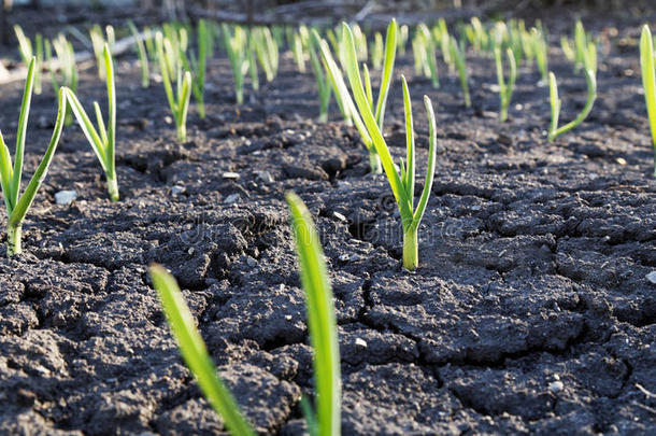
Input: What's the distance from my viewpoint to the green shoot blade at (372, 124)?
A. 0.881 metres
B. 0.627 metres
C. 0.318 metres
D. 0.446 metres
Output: B. 0.627 metres
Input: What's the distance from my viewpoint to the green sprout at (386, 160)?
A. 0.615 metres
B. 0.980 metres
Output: A. 0.615 metres
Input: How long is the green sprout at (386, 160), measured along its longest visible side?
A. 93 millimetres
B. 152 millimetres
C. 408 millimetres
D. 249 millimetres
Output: B. 152 millimetres
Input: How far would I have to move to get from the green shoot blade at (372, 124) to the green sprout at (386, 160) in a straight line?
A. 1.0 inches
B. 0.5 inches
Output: A. 1.0 inches
